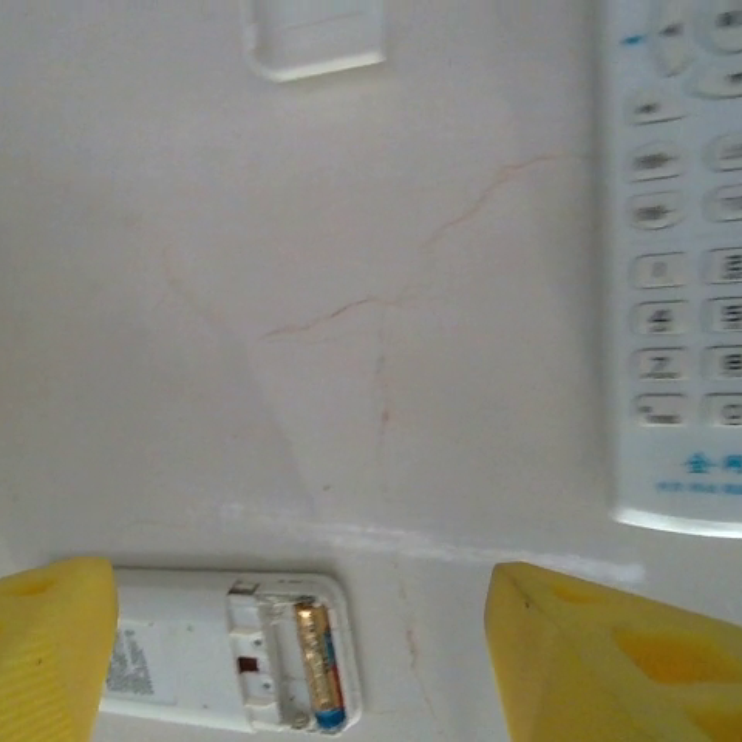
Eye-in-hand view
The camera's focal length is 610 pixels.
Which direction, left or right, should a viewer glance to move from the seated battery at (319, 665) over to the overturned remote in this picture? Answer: left
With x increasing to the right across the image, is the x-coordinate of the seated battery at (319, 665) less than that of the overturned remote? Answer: no
